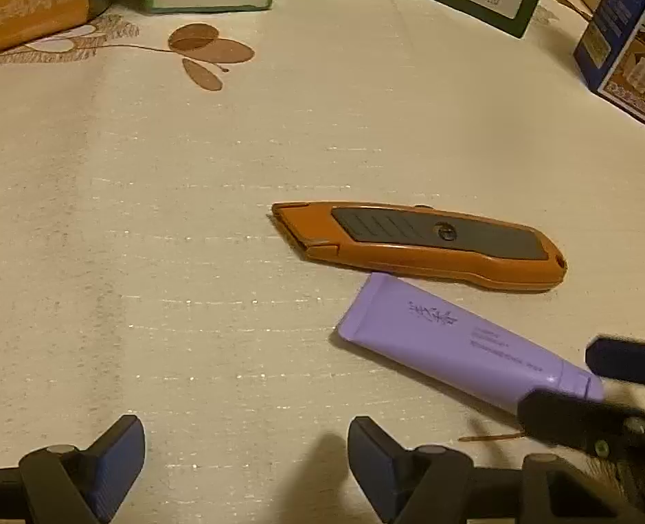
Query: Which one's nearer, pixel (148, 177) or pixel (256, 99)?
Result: Pixel (148, 177).
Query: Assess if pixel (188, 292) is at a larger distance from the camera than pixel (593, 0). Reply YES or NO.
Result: NO.
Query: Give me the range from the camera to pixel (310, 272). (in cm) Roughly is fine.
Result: Roughly 22 centimetres.
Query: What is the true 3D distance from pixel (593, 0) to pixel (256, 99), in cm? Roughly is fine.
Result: Roughly 73 centimetres.
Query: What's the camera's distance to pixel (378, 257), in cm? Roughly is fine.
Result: Roughly 22 centimetres.
